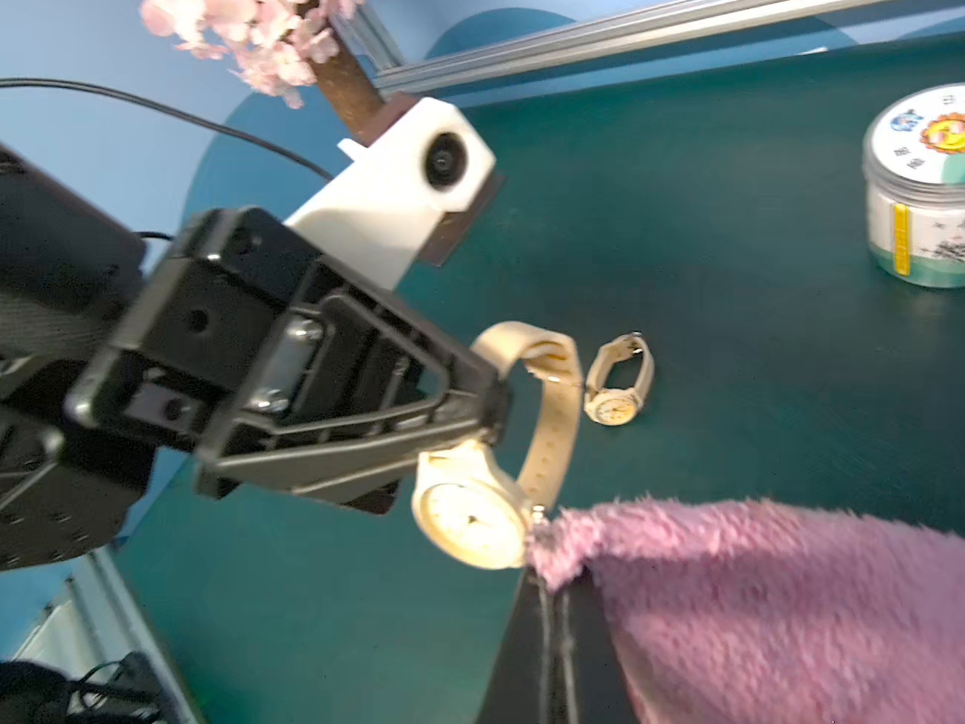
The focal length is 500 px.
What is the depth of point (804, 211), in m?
0.416
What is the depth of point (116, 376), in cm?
13.6
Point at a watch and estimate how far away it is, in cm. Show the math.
Pixel: (611, 404)
Endpoints: (600, 423), (640, 334)
Apparent size = sqrt((640 - 600)**2 + (423 - 334)**2) = 98 px
Real size ~ 7.5 cm
Depth = focal length * real size / apparent size = 500 * 7.5 / 98 = 38.3 cm
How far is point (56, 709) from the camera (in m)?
0.349
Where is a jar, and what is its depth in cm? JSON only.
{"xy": [961, 142], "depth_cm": 28.5}
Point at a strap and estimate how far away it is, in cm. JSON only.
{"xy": [512, 342], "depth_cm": 13.6}
